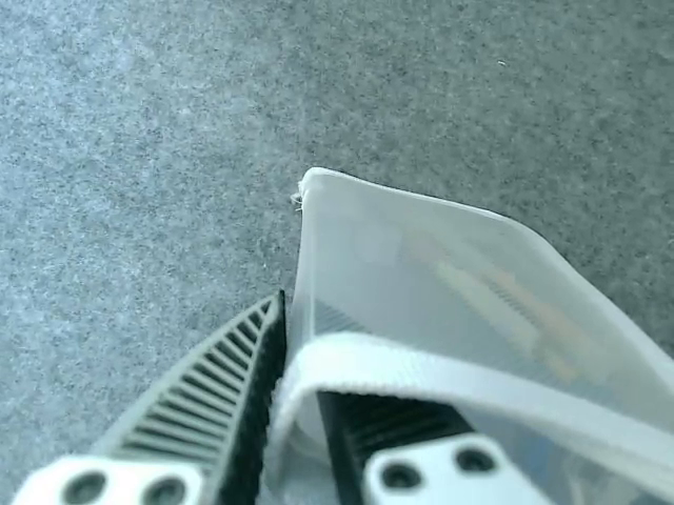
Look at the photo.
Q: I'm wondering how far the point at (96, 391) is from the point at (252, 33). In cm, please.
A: approx. 21.1 cm
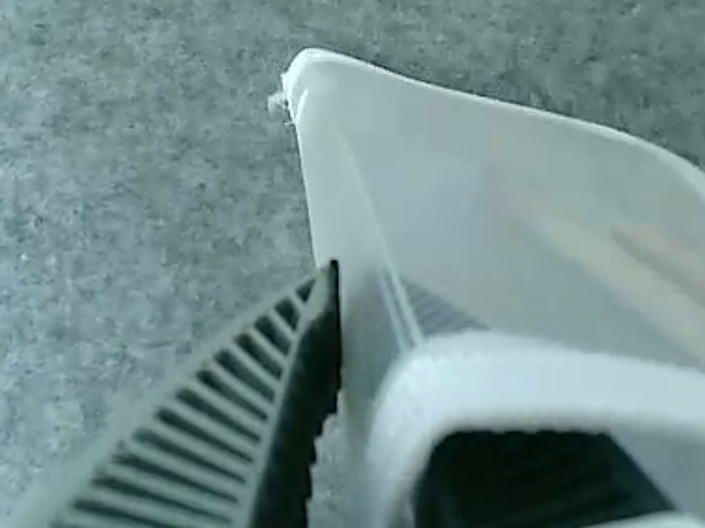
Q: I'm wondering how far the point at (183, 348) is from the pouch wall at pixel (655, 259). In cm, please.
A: approx. 14.6 cm
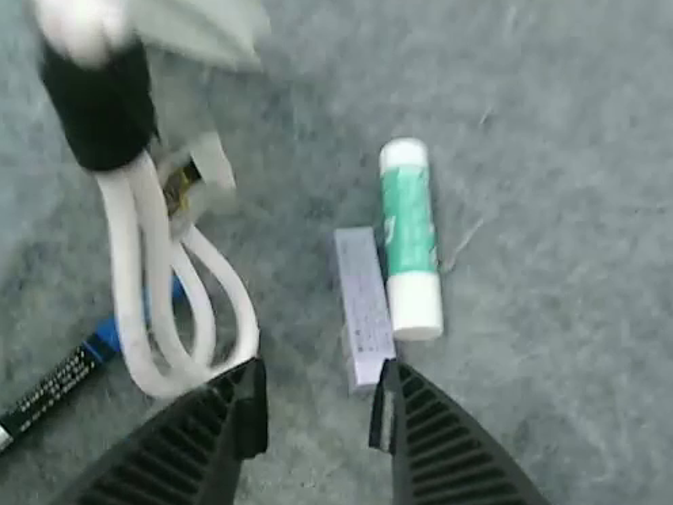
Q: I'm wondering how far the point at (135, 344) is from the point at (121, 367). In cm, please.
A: approx. 6.5 cm
